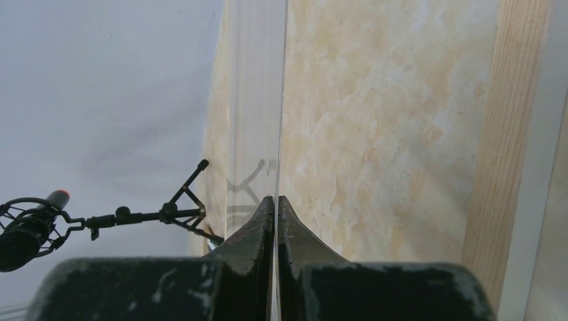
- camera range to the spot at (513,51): 4.1 inches
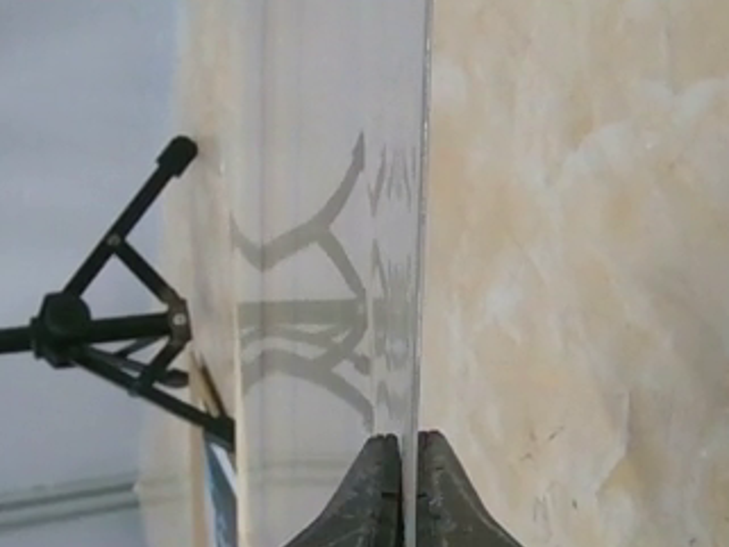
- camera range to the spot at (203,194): 21.7 inches
